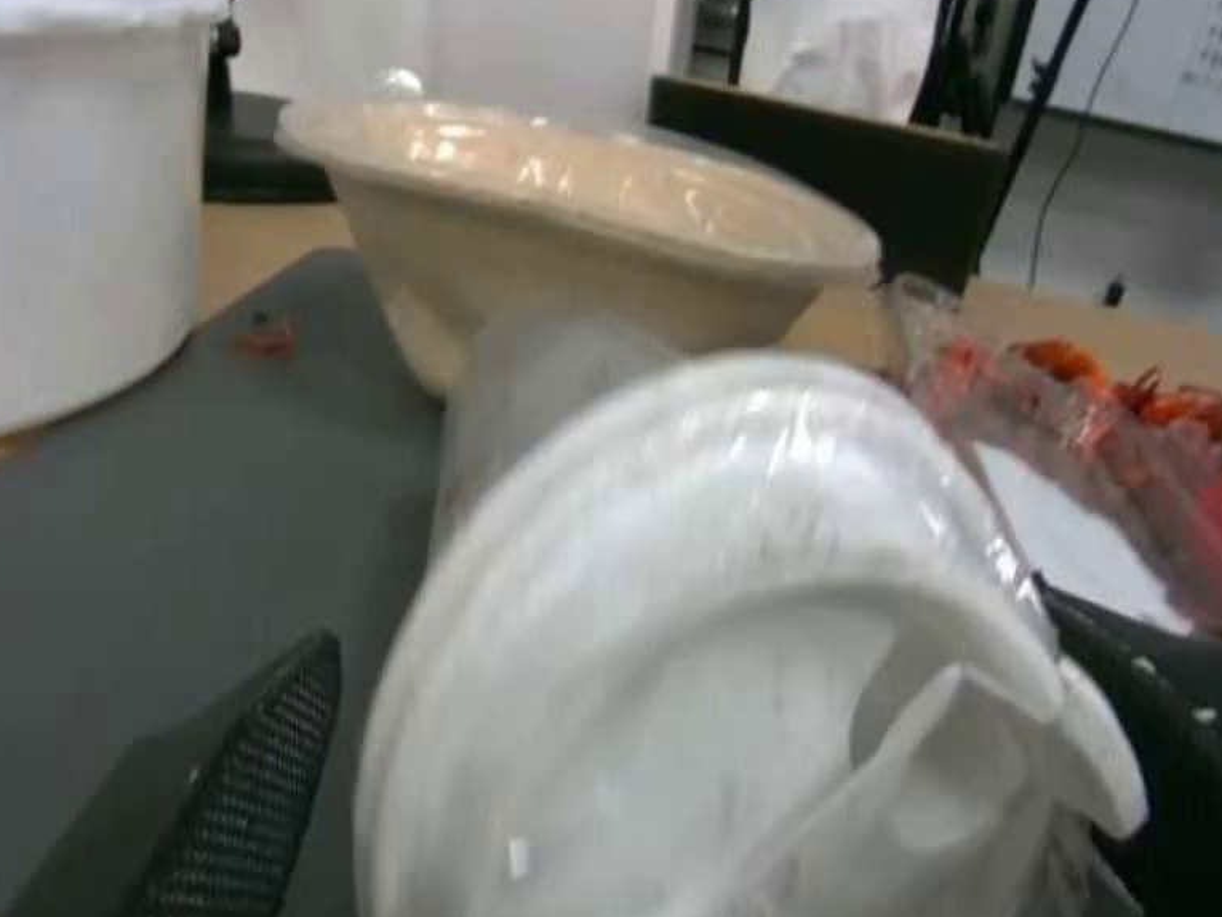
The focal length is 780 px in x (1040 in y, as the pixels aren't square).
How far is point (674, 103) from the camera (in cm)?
48.4
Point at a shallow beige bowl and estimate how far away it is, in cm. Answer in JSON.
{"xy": [490, 213], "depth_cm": 22.3}
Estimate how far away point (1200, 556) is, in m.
0.223
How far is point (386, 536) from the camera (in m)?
0.222
